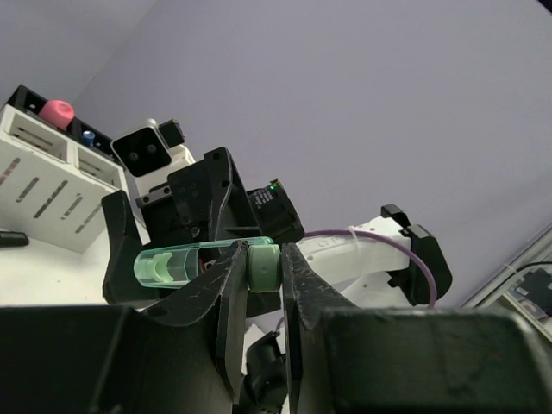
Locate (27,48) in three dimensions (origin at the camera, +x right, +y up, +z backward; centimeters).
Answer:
(-50.7, 32.9, -67.4)

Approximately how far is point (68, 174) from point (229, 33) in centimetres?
51.9

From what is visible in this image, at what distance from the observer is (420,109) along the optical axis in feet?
2.402

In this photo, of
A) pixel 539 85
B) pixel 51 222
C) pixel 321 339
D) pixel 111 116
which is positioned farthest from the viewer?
pixel 111 116

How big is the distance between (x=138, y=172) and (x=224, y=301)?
0.829 ft

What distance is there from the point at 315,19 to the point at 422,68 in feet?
0.860

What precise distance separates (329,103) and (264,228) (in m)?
0.505

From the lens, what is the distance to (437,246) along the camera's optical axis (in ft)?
1.379

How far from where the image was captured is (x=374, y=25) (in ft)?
2.422

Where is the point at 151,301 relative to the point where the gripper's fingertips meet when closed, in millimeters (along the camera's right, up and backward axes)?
(-85, -48, -92)

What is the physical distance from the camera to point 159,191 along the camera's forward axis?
297 mm

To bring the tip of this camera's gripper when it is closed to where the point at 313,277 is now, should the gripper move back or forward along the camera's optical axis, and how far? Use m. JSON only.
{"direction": "back", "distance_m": 0.048}

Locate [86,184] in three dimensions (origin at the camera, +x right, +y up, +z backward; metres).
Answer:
(-0.281, 0.041, -0.492)

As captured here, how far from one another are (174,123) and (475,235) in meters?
0.682

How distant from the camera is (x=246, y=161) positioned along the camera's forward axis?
797mm

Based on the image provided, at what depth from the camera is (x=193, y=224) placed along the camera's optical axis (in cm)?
28.1

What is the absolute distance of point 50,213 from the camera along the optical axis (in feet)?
1.620

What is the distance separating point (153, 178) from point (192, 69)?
1.961 feet

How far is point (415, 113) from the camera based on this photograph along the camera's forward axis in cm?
73.4

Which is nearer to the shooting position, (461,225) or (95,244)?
(95,244)

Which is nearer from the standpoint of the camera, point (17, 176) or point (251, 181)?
point (17, 176)

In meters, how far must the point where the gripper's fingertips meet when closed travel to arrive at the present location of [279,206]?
0.204

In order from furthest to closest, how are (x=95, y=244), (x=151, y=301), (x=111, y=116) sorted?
(x=111, y=116), (x=95, y=244), (x=151, y=301)

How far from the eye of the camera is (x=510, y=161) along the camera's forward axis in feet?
2.323

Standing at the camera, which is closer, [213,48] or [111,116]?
[213,48]

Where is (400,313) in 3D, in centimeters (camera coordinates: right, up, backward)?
(1.2, -1.0, -3.4)

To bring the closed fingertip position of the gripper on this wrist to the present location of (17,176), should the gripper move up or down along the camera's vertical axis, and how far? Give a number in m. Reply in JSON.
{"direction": "up", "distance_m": 0.063}
